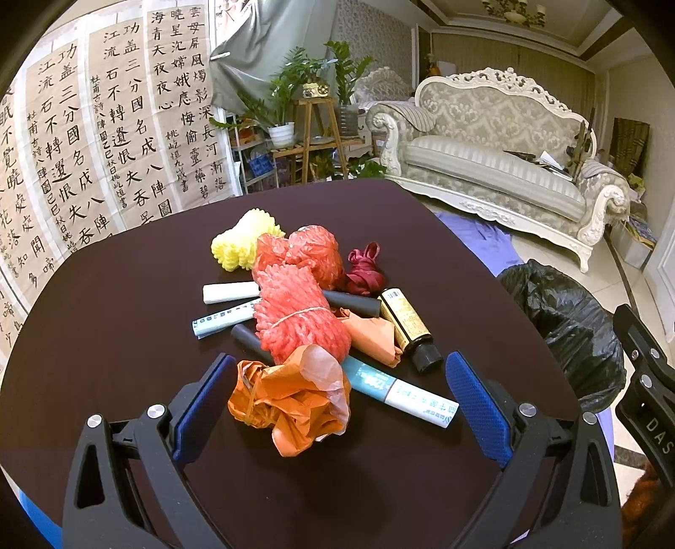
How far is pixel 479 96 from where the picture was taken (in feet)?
4.683

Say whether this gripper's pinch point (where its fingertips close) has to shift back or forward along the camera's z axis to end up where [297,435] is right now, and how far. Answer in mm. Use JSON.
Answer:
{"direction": "back", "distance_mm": 19}

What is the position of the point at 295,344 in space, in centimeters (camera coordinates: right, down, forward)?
(-2.5, 3.3, 13.9)

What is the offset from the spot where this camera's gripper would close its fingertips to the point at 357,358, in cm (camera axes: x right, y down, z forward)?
(1.2, 1.8, 4.9)

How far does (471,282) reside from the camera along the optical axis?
0.768 ft

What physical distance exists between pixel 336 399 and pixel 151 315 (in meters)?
0.220

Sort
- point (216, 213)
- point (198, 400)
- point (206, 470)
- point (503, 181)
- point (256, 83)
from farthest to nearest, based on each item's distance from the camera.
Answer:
point (503, 181), point (256, 83), point (216, 213), point (206, 470), point (198, 400)

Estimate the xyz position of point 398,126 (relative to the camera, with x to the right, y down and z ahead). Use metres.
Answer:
(0.372, -1.031, 1.433)

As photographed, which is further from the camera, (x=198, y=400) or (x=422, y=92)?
(x=422, y=92)

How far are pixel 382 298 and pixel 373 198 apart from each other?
9.29 inches

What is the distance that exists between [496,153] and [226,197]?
1.619 meters

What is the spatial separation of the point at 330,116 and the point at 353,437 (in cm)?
150.4

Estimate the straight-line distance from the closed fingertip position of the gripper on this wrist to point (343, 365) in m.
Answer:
0.044

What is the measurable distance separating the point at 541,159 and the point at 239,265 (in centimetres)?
204.6

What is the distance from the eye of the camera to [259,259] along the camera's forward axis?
219mm

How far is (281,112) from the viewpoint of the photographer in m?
1.172

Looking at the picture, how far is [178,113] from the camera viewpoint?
76.2 cm

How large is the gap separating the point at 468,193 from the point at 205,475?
1.726 m

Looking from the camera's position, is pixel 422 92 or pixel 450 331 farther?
pixel 422 92

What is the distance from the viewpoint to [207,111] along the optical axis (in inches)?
34.18

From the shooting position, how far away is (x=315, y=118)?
1.299 m

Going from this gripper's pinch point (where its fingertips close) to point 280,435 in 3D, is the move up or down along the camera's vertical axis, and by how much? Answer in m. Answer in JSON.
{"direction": "down", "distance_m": 0.040}

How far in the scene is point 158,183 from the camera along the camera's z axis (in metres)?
0.845

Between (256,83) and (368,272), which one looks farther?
(256,83)

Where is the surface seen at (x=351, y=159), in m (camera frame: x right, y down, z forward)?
(0.105, -1.290, 2.442)

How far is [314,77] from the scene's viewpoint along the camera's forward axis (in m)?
1.084

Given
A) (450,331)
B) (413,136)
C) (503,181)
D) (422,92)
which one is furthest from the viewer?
(422,92)
